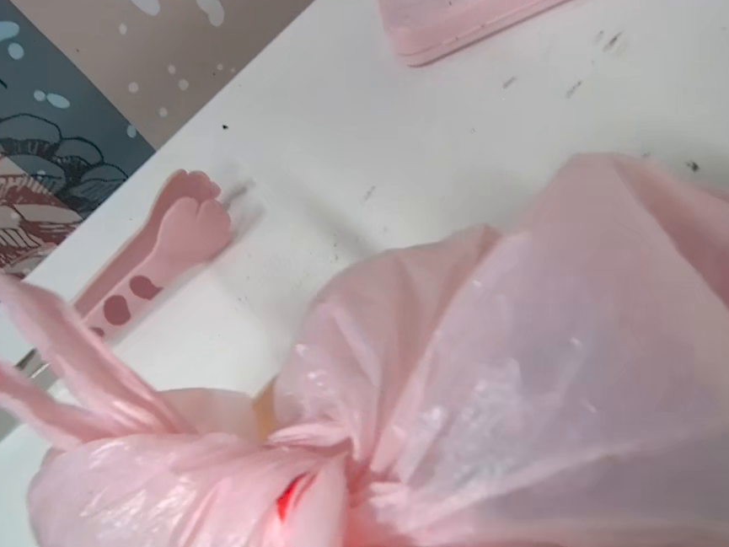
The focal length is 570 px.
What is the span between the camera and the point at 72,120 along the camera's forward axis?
1.631 ft

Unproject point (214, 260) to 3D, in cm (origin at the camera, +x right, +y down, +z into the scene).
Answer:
(-9.8, -0.6, 38.5)

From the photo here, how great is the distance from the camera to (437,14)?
0.370m

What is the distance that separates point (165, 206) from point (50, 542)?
25.8 cm

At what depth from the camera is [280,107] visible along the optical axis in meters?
0.436

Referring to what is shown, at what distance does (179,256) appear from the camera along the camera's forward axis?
370 millimetres

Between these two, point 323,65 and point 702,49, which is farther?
point 323,65

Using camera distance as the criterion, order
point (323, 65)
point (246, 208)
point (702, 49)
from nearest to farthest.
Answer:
point (702, 49) < point (246, 208) < point (323, 65)

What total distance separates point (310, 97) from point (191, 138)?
0.102 meters

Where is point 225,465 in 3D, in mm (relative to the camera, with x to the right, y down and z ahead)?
(-30, 40, 122)

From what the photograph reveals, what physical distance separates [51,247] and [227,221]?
0.831ft

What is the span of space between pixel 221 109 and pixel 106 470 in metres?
0.372

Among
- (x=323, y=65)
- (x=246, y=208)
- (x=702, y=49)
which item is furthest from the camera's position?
(x=323, y=65)

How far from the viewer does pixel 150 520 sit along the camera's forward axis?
124 millimetres

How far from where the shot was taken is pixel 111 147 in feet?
1.721

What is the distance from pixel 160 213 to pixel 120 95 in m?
0.188

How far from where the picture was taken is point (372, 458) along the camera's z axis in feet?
0.362

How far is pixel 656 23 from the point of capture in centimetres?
33.6

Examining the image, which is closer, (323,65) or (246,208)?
(246,208)

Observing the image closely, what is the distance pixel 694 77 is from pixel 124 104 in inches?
17.05

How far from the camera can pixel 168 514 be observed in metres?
0.122

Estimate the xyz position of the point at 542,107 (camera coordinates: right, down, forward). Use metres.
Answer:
(0.105, -0.089, 0.339)
